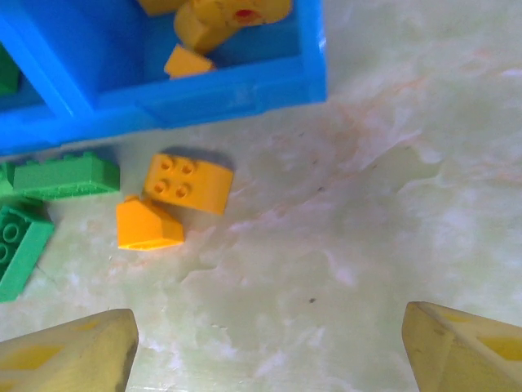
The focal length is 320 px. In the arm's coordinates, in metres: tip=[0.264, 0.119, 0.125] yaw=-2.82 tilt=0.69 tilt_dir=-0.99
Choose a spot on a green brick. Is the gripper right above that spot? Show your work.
Green brick: pixel (64, 175)
Spot straight below the gripper: (306, 294)
Error right in the image ≈ -0.158 m
Error up in the image ≈ 0.082 m
Image right, in the arm's axes = (cos(yaw), sin(yaw)) = (cos(-2.82), sin(-2.82)) = (-0.949, -0.316)
Image up, in the arm's axes = (-sin(yaw), cos(yaw)) = (0.316, -0.949)
Move = error right * image right + error up * image up = -0.158 * (-0.949, -0.316) + 0.082 * (0.316, -0.949) = (0.176, -0.028) m
Goal = tip + move = (0.264, 0.119) + (0.176, -0.028) = (0.440, 0.091) m
Distance to move = sqrt(0.176^2 + (-0.028)^2) = 0.178 m
Lined up (within 0.02 m)? 0.178 >= 0.02, so no
